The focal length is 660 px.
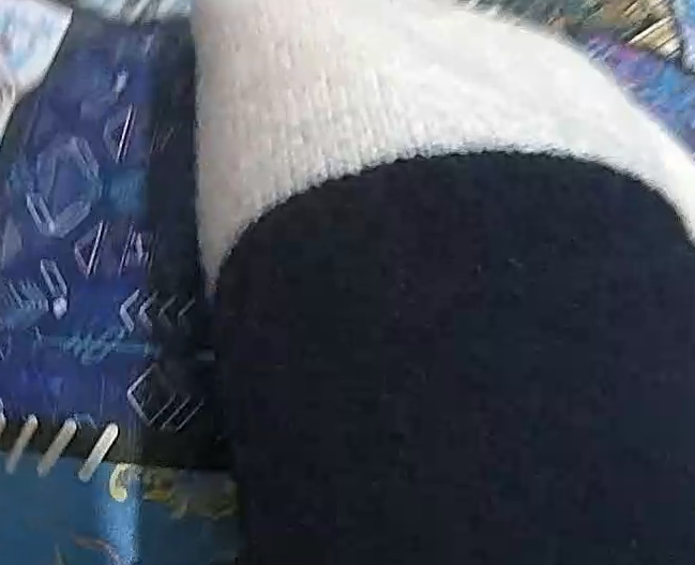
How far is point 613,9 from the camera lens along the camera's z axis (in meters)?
0.326

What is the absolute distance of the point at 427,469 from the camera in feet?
0.270

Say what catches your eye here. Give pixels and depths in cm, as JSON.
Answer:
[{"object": "navy-and-white sweater", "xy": [494, 391], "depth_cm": 8.6}]

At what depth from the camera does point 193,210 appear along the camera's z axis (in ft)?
0.568

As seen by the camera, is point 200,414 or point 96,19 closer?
point 200,414

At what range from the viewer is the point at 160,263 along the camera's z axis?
16.6 centimetres

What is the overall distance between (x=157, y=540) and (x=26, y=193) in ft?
0.319

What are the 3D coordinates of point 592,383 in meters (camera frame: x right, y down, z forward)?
(0.034, 0.014, 0.088)

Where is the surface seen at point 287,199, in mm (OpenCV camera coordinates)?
(-10, -13, 105)

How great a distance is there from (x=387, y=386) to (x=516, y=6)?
268 mm

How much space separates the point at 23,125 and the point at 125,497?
0.110 metres

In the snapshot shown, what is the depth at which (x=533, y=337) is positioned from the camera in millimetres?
89

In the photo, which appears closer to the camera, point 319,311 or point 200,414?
point 319,311

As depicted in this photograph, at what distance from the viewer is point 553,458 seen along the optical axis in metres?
0.082

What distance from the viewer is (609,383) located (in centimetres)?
8.9

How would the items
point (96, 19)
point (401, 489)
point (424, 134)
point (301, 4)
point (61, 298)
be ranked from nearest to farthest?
point (401, 489) → point (424, 134) → point (301, 4) → point (61, 298) → point (96, 19)

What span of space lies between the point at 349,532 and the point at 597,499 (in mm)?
34

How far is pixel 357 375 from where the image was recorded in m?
0.089
